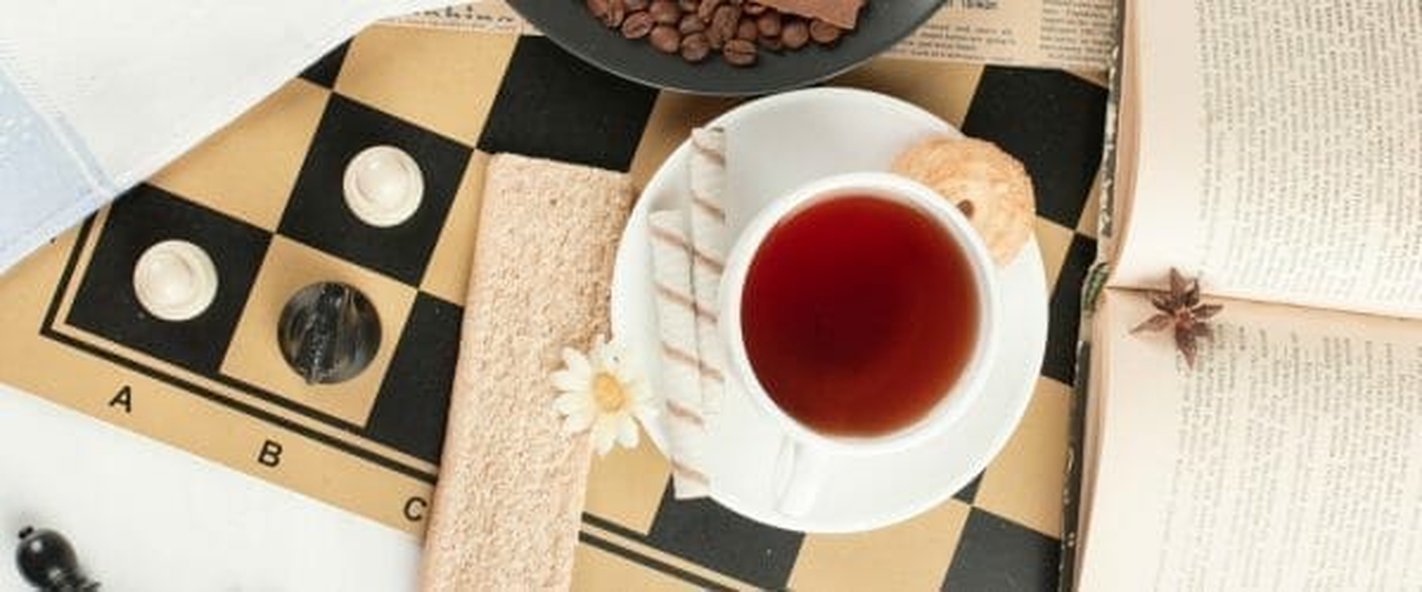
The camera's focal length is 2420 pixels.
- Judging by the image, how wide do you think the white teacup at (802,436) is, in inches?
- 3.5 in
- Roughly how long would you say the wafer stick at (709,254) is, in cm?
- 9.5 cm
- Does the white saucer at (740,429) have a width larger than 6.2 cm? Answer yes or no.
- yes
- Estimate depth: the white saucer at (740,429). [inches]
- 32.5 in
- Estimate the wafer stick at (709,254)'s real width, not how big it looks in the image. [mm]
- 10 mm
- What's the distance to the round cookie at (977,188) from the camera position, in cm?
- 80.8 cm
